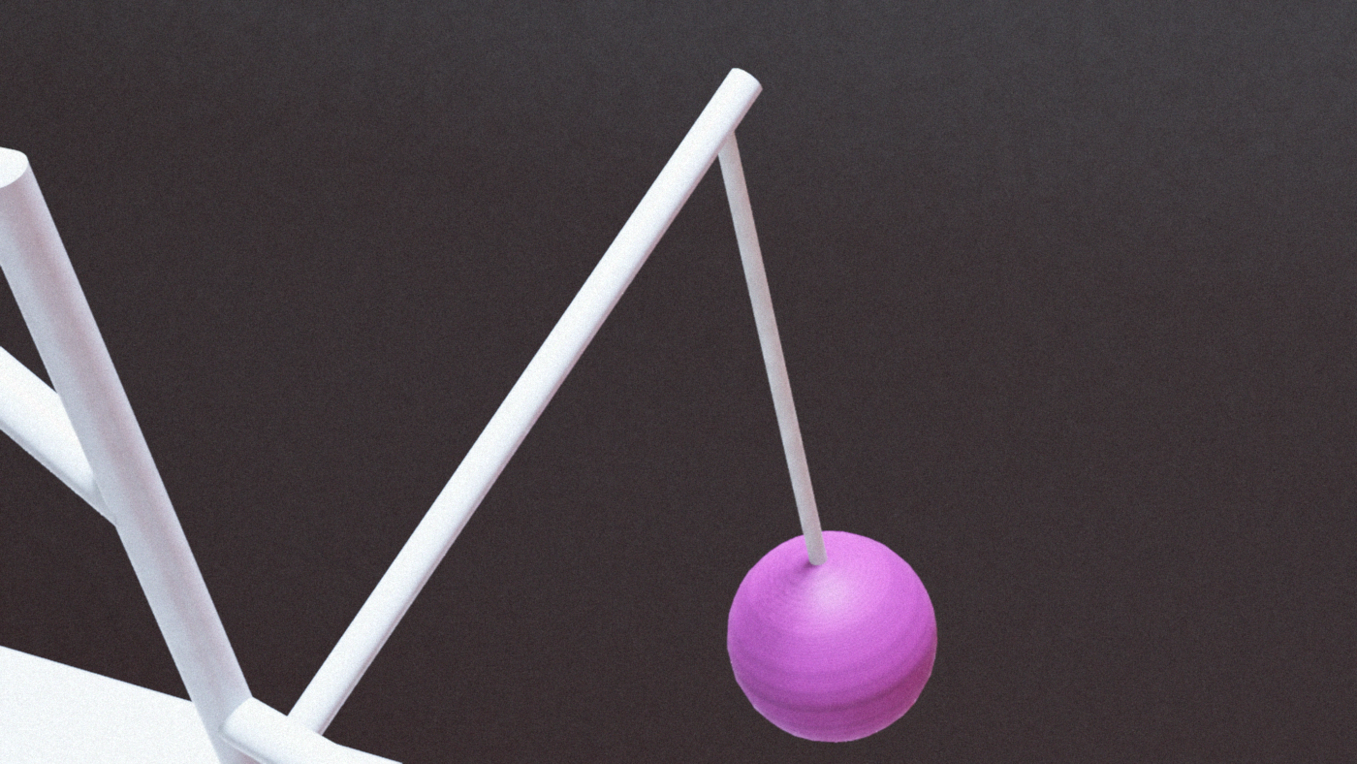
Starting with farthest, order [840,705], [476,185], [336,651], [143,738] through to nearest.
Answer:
[476,185] → [143,738] → [840,705] → [336,651]

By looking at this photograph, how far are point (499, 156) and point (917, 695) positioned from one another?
1.741 feet

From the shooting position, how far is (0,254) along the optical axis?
0.398 metres

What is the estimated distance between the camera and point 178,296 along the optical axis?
1.242m

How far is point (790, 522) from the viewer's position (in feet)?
3.758

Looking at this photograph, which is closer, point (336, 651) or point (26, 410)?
point (26, 410)

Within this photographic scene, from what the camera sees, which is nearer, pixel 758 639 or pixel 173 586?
pixel 173 586

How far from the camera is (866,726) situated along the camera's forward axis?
58.0 centimetres

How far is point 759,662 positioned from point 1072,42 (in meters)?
0.390

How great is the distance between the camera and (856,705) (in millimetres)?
574

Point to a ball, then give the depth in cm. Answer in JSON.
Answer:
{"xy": [832, 638], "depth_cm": 57.0}

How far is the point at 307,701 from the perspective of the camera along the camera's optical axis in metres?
0.476

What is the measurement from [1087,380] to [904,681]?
17.74 inches

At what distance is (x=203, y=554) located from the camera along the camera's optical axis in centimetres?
137.6

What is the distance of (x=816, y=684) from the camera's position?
0.572 m

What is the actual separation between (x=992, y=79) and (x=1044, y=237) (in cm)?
6.5

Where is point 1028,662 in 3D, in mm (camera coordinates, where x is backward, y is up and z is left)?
(-1133, -110, -137)

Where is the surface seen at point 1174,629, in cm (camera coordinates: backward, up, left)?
(-107.9, -9.2, -18.5)
